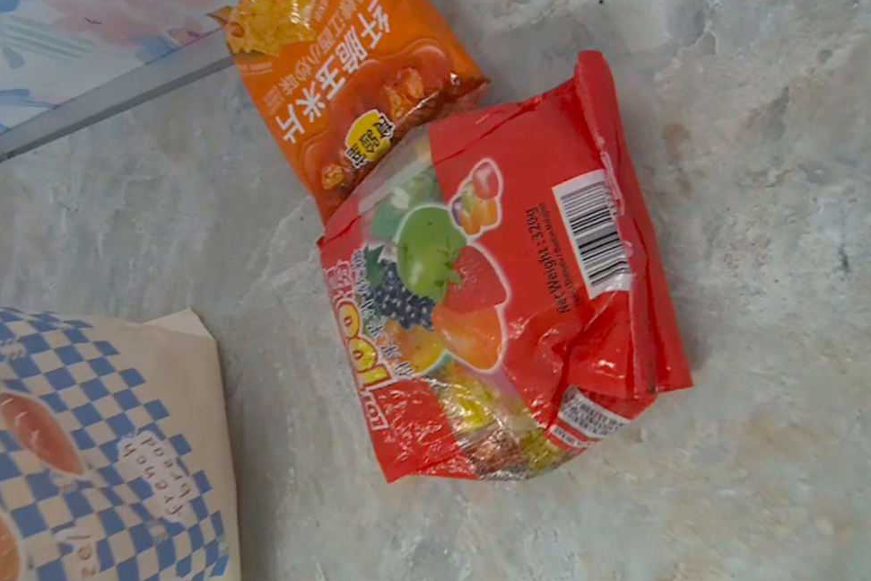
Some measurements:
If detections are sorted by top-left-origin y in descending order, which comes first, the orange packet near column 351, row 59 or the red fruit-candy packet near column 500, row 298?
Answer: the red fruit-candy packet
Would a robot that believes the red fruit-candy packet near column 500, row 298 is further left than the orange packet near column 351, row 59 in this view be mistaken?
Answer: yes
